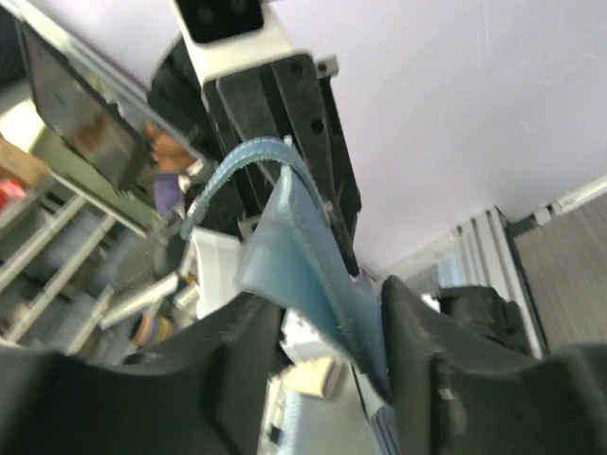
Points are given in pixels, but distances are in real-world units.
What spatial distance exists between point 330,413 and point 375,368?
0.645 meters

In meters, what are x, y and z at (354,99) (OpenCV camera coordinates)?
(0.079, -0.198, 0.630)

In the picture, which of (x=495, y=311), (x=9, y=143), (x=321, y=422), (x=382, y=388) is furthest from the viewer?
(x=9, y=143)

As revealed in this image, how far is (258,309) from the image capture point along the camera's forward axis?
0.117m

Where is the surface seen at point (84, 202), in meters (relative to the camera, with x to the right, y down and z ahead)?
(-2.055, -0.236, 4.025)

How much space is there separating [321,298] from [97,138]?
633 millimetres

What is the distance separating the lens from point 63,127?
0.717 metres

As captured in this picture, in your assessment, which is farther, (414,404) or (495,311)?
(495,311)

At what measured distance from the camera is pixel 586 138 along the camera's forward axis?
0.602 metres

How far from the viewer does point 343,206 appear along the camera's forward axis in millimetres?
246

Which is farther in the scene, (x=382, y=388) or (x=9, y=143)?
(x=9, y=143)

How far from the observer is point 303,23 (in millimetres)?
574

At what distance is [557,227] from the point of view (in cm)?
57.5

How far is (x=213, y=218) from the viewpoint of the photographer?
36.5 centimetres

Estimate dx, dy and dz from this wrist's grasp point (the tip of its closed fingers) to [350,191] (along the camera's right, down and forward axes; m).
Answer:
(0.020, -0.042, 0.103)

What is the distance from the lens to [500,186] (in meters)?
0.682

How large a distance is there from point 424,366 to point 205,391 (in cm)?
4.4

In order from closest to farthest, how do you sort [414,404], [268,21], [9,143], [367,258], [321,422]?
[414,404] < [268,21] < [321,422] < [367,258] < [9,143]

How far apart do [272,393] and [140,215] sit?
3.760m

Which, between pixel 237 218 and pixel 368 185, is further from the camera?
pixel 368 185

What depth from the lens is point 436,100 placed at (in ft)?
1.995

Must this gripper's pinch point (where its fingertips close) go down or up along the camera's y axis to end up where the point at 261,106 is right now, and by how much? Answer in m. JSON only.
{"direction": "up", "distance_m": 0.082}

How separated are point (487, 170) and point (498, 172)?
19 millimetres

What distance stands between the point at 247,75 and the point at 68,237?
4092mm

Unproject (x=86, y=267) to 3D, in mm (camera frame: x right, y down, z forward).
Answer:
(-1903, 357, 3750)

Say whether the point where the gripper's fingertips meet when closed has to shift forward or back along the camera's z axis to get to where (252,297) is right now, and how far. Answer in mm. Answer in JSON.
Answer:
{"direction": "back", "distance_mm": 32}

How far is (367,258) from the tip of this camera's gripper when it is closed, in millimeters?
708
